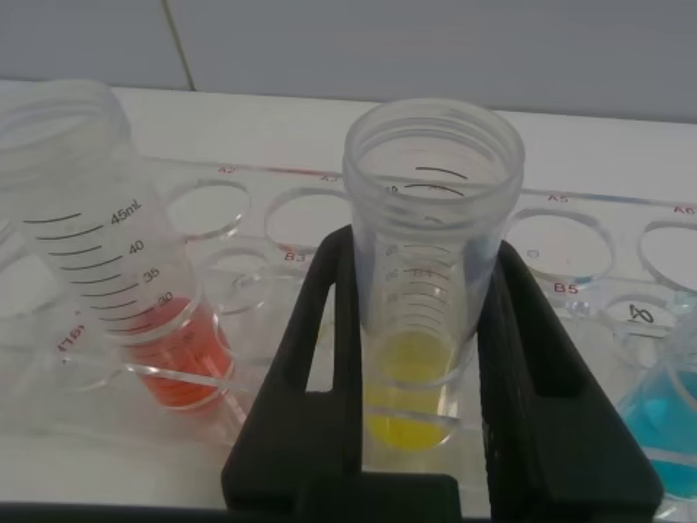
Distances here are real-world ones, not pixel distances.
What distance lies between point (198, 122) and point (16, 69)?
0.559 ft

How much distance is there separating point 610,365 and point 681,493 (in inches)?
2.52

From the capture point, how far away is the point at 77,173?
9.6 cm

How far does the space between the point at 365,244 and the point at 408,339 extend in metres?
0.026

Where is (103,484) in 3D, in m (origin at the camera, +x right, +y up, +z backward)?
(-0.084, -0.077, -0.165)

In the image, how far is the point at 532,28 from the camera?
275mm

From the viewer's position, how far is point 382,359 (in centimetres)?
11.6

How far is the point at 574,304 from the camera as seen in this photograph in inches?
7.87

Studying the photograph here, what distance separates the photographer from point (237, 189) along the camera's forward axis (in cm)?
26.0

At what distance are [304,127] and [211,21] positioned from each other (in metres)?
0.093

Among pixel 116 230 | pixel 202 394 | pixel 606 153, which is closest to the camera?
pixel 116 230

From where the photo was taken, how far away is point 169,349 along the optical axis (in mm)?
132

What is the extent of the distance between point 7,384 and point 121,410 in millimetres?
53

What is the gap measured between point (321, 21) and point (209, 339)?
0.239m

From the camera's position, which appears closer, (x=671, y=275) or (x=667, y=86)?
(x=671, y=275)

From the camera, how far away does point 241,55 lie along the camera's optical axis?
1.085ft

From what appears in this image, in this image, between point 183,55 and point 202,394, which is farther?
point 183,55

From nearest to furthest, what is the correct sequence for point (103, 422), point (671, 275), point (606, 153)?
1. point (103, 422)
2. point (671, 275)
3. point (606, 153)

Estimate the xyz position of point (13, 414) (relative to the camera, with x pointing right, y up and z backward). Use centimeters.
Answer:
(-12.8, -5.9, -18.7)

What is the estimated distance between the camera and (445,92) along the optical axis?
31.6cm

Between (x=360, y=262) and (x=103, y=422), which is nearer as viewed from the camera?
(x=360, y=262)

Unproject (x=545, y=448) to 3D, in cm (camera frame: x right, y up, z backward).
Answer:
(2.9, -2.7, -6.7)

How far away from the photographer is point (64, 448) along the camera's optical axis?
17.6cm
